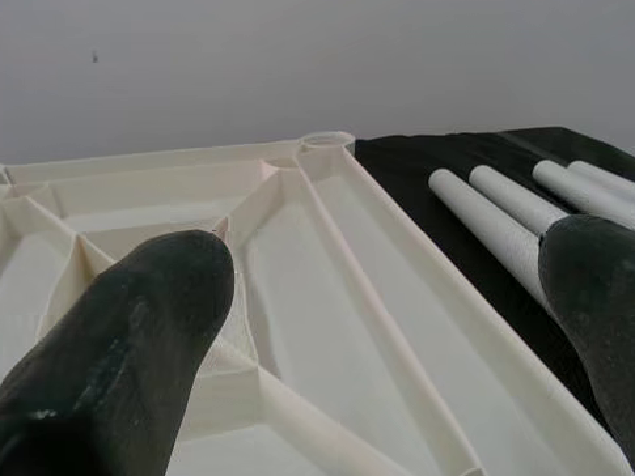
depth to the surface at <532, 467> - 0.205 m
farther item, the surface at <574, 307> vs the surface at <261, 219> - the surface at <261, 219>
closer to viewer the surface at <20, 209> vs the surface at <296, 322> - the surface at <296, 322>
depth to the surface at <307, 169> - 0.521 m
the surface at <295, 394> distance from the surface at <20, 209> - 0.288 m
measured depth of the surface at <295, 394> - 0.263 m
